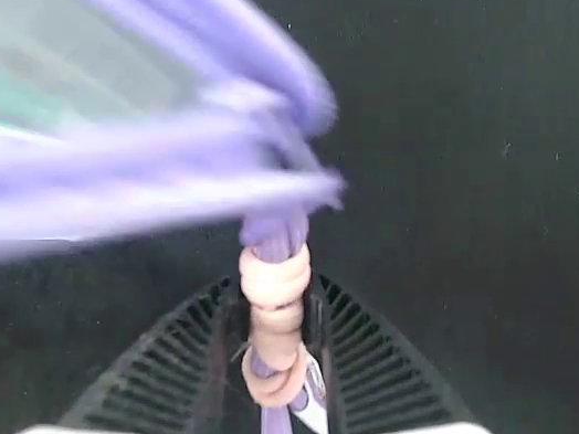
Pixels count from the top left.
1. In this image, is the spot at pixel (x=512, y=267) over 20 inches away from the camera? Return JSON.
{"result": false}
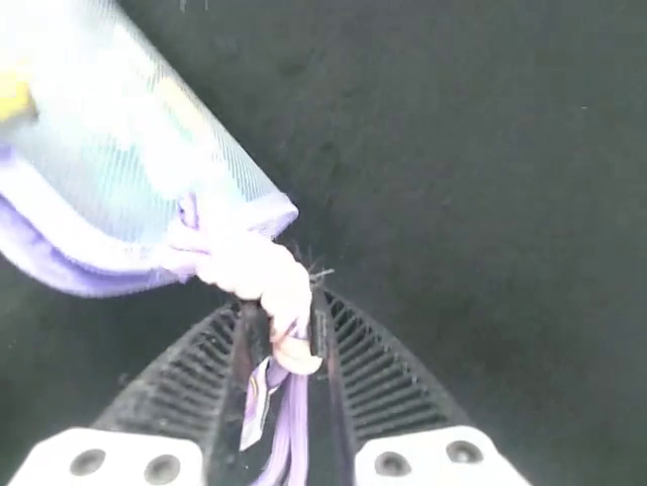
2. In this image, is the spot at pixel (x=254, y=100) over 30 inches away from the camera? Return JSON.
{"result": false}
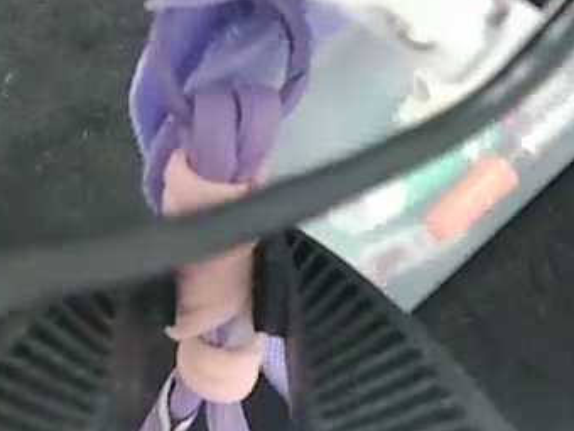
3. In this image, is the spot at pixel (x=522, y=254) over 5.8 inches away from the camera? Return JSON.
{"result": true}
